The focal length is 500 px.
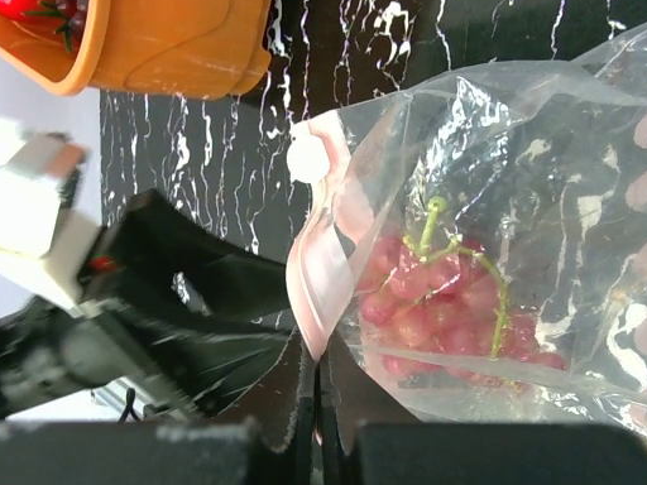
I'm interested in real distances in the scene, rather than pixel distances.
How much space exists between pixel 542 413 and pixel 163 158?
0.513 meters

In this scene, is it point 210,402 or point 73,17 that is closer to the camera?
point 210,402

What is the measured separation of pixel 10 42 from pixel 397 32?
0.415 m

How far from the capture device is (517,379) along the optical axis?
25.2cm

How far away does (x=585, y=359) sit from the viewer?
264mm

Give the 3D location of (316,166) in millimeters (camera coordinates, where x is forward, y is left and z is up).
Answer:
(171, 2, 26)

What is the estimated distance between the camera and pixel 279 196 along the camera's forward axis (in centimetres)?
46.3

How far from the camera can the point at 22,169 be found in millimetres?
198

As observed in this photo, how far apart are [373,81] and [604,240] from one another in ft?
0.664

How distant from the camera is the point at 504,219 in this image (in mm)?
281

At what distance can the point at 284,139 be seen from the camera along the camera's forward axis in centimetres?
45.5

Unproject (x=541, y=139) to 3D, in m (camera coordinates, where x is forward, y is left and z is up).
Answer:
(0.285, -0.124, 0.059)

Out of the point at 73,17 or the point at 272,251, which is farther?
the point at 73,17

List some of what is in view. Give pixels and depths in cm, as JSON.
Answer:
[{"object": "pink zipper", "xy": [308, 283], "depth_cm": 14.1}]

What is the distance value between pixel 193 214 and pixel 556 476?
564mm

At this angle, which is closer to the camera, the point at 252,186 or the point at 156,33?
the point at 156,33

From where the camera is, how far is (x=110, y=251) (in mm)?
239

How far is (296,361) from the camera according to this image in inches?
4.28
